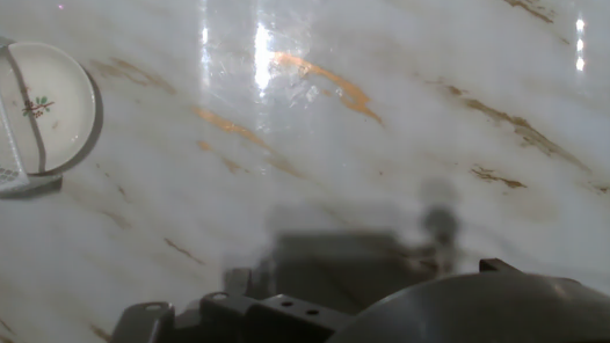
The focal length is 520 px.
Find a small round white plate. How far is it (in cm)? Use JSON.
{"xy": [45, 86], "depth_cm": 41.9}
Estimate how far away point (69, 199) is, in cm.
42.8
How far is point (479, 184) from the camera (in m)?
0.427
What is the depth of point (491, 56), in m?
0.424
